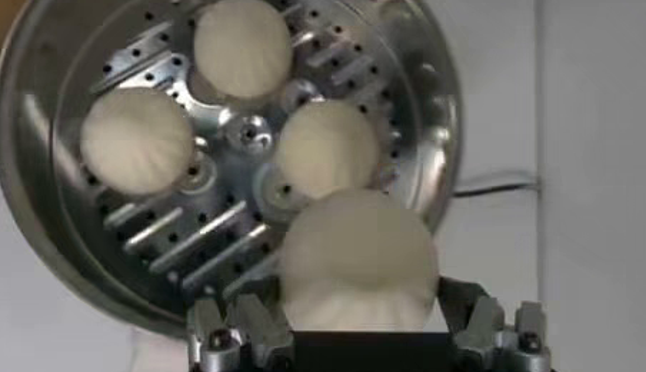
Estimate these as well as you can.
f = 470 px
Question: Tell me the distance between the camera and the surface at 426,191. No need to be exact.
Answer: The surface at 426,191 sits about 330 mm away.

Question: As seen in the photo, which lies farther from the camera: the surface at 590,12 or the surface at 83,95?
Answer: the surface at 590,12

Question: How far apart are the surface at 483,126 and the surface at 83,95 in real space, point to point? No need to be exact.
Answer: About 433 mm, straight-line.

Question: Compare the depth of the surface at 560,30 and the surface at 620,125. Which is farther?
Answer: The surface at 560,30 is farther.

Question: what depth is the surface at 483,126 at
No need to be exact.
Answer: Roughly 566 mm from the viewpoint.

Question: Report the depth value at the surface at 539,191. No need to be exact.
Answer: About 548 mm from the camera.

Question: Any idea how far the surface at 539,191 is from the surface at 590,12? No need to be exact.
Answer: About 211 mm apart.

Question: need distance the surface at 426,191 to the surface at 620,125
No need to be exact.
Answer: Roughly 254 mm.

